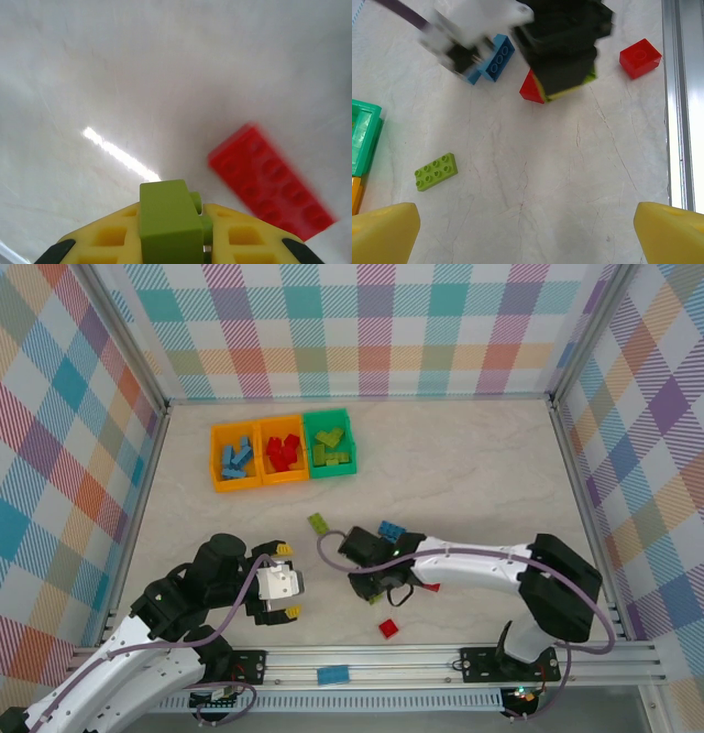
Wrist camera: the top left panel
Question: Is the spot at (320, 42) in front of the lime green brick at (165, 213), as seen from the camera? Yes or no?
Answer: No

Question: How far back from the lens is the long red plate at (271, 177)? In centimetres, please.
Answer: 10.9 centimetres

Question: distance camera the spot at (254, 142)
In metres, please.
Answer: 0.108 metres

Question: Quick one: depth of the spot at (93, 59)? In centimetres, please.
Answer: 13.2 centimetres

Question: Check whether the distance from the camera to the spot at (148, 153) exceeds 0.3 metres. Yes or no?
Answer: No

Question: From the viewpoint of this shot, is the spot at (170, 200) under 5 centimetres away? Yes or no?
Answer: No

